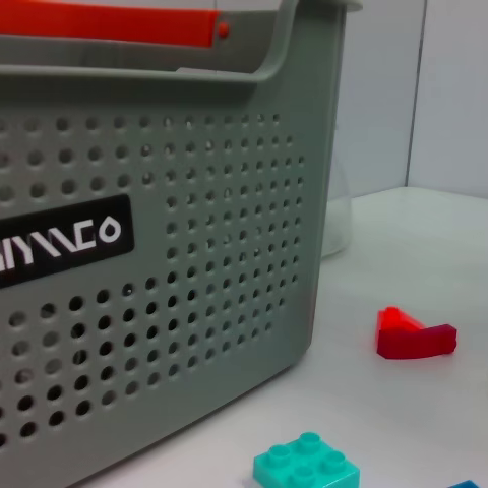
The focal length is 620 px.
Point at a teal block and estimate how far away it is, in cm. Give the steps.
Location: (304, 471)
Endpoints: (254, 460), (348, 460)
Span in pixels = 348 - 254 = 94 px
Actual span ~ 3.8 cm
Depth = focal length * actual span / span in pixels = 620 * 3.8 / 94 = 25.1 cm
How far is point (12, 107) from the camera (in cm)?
18.5
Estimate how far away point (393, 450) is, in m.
0.281
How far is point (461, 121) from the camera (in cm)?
85.6
